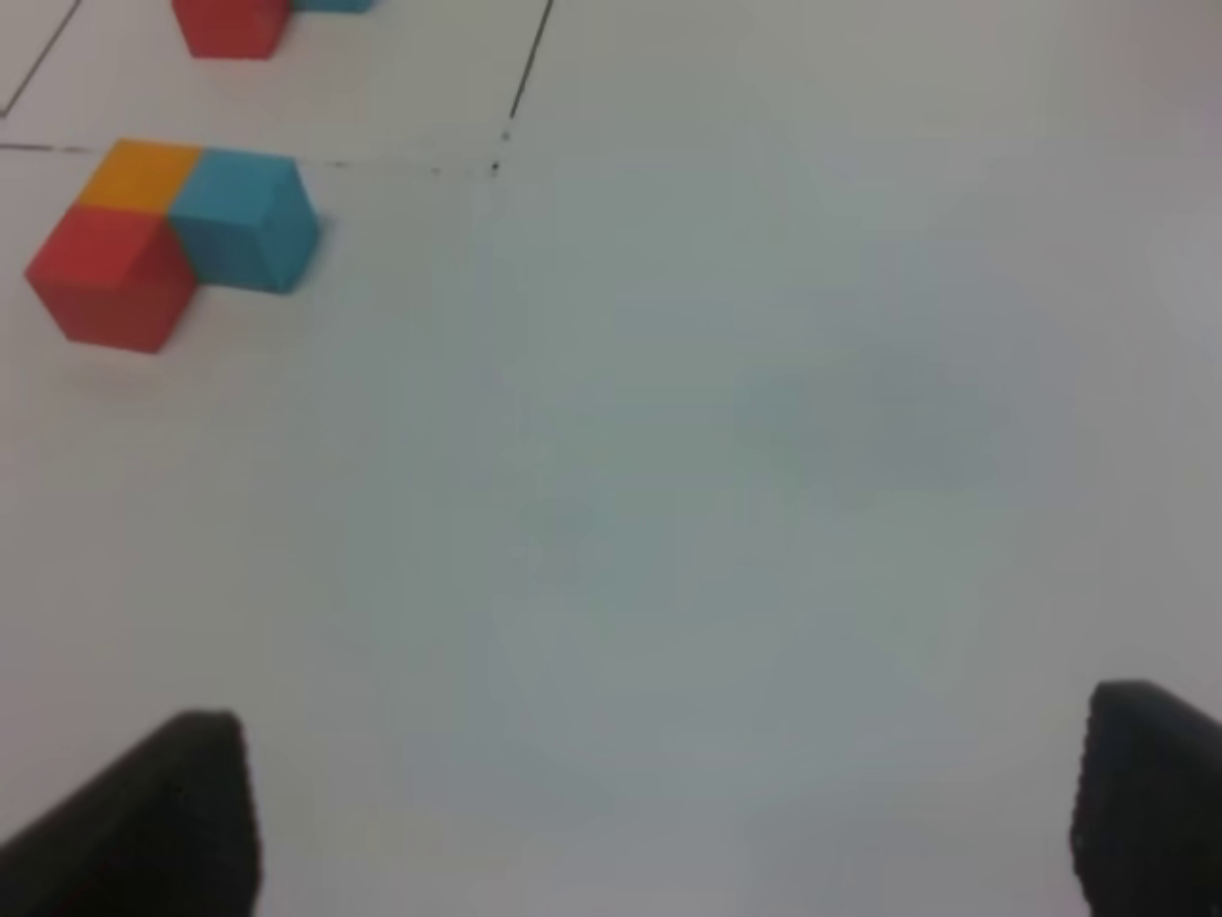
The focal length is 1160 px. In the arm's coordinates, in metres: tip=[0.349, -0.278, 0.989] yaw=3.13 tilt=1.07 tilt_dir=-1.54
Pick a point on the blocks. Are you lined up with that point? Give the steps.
Blocks: at (117, 277)
Spot straight below the gripper: below the image
Offset right in the image ≈ -0.189 m
Offset up in the image ≈ 0.275 m
Image right, in the arm's axes = (cos(yaw), sin(yaw)) = (cos(3.13), sin(3.13)) = (-1.000, 0.012)
Image up, in the arm's axes = (-sin(yaw), cos(yaw)) = (-0.012, -1.000)
Move = offset right · image right + offset up · image up = -0.189 · (-1.000, 0.012) + 0.275 · (-0.012, -1.000) = (0.186, -0.277) m
Target = tip + move = (0.349, -0.278) + (0.186, -0.277) = (0.535, -0.555) m
Distance to move = √(0.186² + (-0.277)²) = 0.334 m
Lined up (within 0.02 m)? 0.334 ≥ 0.02, so no
